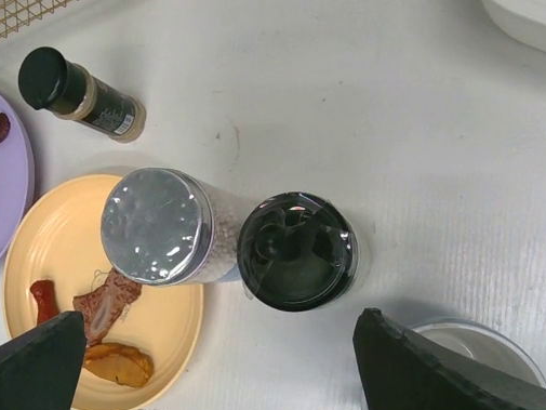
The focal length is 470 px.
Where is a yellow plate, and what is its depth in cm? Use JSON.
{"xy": [55, 253], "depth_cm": 42.6}
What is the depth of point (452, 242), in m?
0.31
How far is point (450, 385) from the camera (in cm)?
8.8
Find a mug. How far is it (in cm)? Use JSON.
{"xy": [476, 341], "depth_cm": 22.5}
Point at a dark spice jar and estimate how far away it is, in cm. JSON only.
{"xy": [58, 87], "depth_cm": 30.6}
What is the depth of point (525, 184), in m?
0.30
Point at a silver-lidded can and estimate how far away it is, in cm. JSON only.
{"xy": [173, 219], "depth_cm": 22.0}
